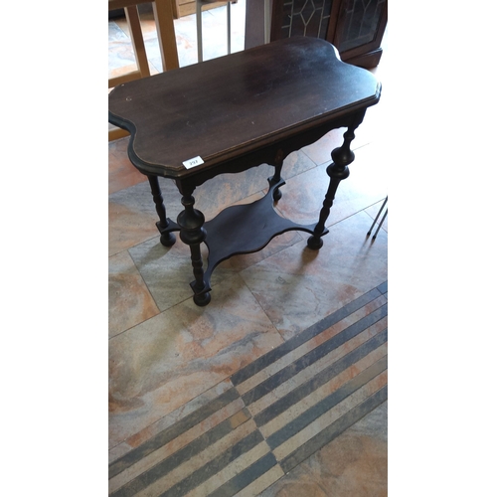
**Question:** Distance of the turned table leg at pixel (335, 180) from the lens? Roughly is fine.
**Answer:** approx. 2.0 metres

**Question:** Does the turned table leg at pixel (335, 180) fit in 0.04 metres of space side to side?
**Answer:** nope

